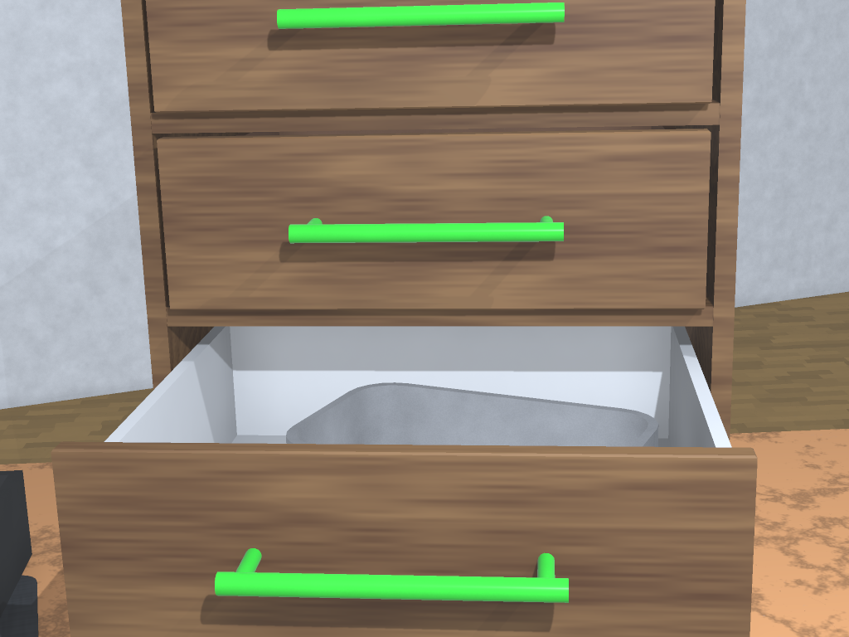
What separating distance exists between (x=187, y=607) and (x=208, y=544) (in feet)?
0.118

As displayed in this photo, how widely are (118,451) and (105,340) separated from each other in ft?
11.770

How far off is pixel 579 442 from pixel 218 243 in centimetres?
25.2

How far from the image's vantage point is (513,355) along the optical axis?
2.954 feet

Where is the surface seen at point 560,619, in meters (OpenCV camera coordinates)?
(0.065, 0.143, 0.609)

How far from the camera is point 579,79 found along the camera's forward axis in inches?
29.32

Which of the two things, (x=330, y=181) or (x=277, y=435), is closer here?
(x=330, y=181)

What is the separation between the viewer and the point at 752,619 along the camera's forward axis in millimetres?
934

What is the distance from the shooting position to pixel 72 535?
2.041 ft

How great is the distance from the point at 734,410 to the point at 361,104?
323.1 cm

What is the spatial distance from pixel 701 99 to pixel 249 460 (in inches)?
13.36

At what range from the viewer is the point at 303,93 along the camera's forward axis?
762mm

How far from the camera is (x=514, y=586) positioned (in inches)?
22.44

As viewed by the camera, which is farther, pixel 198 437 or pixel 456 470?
pixel 198 437

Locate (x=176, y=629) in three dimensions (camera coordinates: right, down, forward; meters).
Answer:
(-0.122, 0.153, 0.630)

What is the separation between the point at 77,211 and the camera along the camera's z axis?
13.004ft

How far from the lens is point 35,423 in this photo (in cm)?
387.3

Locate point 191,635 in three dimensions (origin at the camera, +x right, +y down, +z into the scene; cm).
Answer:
(-11.4, 15.6, 63.0)

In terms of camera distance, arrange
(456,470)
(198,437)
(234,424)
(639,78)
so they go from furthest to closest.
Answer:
(234,424) → (198,437) → (639,78) → (456,470)

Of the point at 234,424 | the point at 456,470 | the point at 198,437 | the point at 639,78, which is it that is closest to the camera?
the point at 456,470

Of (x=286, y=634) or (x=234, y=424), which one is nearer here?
(x=286, y=634)

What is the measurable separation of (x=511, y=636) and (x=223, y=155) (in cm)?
34.1

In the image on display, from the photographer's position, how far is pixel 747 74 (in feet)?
15.666
